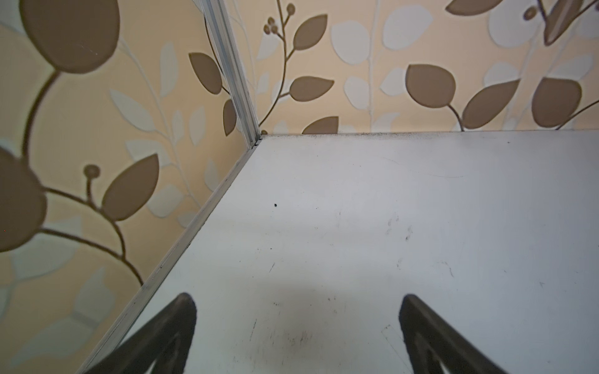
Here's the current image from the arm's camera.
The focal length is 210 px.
If I'm looking through this camera, how far away is the spot at (457, 301)?
Answer:
21.7 cm
Estimate depth: the spot at (348, 294).
Answer:
23.8 cm
Estimate how far the spot at (348, 294) lies from the spot at (194, 234) in the physical scene.
Answer:
26.6 cm
Report the depth value at the spot at (251, 96).
Answer:
55.2 cm
Can you tell me which is farther away, the spot at (398, 148) or the spot at (383, 333)?
Answer:
the spot at (398, 148)
Can you tell me whether the spot at (194, 234) or the spot at (427, 236) is closer to the camera?
Answer:
the spot at (427, 236)
